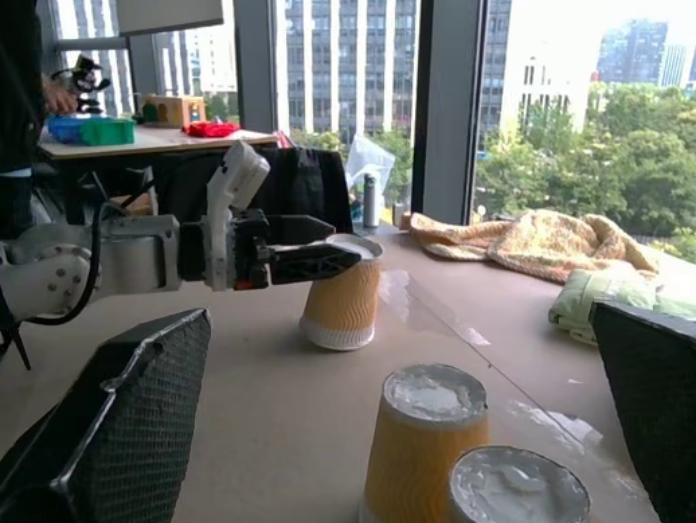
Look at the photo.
Q: What's the range from the camera to the surface at 663,484?
A: 7.7 cm
Q: How far from the camera would you say the surface at 345,385 is?
A: 41.9 cm
Q: Looking at this photo, would you say the surface at 155,340 is nearer to the camera than the surface at 6,408? Reply YES or NO.
A: YES
Q: What's the camera depth reading for the surface at 624,408?
A: 8.9 cm
Q: Please estimate how far the surface at 663,484 lies from the surface at 664,410.
A: 1.1 cm
Q: How much distance separates the camera from the surface at 466,288?
A: 61.0 cm
Q: Checking: how far is the surface at 664,410 from my camera right now?
A: 7.7 cm
